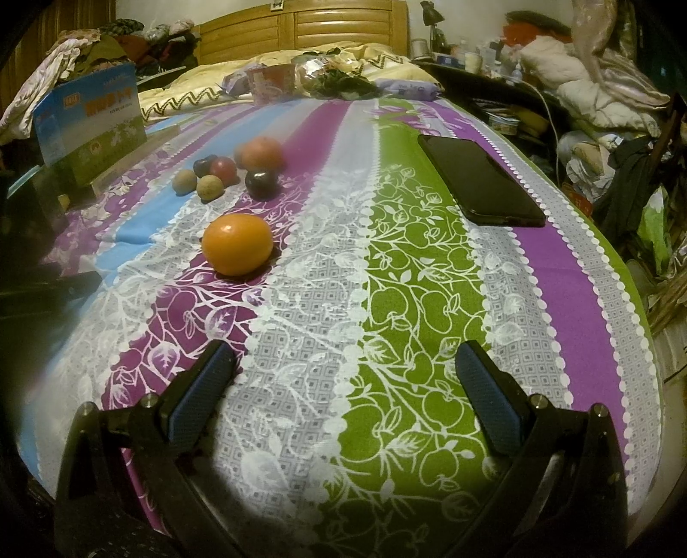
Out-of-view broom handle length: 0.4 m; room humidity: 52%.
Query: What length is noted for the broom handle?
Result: The broom handle's noted length is 0.4 m.
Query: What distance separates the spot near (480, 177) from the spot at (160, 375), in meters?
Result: around 0.257 m
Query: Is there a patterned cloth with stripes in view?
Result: Yes, a striped cloth with leafy designs covers the surface.
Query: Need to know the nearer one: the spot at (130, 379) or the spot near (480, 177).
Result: the spot at (130, 379)
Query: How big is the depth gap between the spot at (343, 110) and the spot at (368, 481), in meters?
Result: around 0.310 m
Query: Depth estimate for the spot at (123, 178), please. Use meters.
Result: around 0.243 m
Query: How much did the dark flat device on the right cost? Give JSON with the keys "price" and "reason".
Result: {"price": null, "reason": "A photo can't show what it cost, so I can't tell."}
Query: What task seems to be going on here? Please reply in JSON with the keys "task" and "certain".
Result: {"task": "possibly picking up or sorting the small round fruit-like items with a two-fingered gripper", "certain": false}
